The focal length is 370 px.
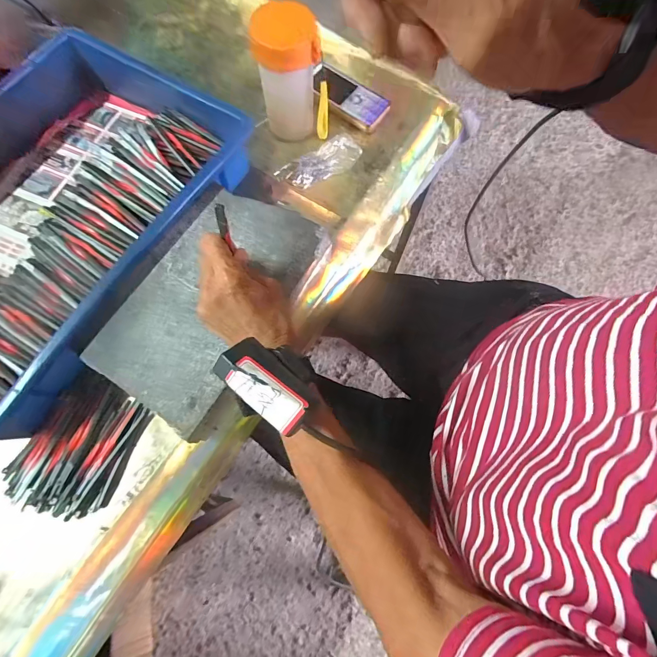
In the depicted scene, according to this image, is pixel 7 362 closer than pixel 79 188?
Yes

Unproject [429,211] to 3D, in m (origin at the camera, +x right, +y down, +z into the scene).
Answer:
(0.308, -0.359, 1.122)

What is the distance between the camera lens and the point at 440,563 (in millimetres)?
233

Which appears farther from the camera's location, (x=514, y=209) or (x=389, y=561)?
(x=514, y=209)

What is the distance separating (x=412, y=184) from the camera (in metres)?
0.505

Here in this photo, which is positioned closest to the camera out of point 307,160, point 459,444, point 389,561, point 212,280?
point 389,561

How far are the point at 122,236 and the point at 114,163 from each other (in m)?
0.087

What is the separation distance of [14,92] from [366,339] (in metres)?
0.534

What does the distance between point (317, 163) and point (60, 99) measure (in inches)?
13.46

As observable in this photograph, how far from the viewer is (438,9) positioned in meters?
0.133

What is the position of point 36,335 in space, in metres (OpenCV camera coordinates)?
(-0.296, 0.007, 0.371)

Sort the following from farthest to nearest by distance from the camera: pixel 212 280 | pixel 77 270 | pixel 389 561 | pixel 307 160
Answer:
1. pixel 307 160
2. pixel 77 270
3. pixel 212 280
4. pixel 389 561

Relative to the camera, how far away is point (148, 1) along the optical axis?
22.26 inches

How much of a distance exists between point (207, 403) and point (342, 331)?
22.5 cm

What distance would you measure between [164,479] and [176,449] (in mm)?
29

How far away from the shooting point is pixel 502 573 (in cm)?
21.4

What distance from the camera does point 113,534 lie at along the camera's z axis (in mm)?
347

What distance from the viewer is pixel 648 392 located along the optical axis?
0.195 metres

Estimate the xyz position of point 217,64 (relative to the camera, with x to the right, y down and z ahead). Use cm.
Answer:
(-16.3, -38.6, 53.6)

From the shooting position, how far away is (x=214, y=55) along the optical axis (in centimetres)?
54.0

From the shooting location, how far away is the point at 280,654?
75.0 centimetres

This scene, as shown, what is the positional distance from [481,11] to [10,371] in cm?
45.6

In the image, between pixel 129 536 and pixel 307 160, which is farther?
pixel 307 160
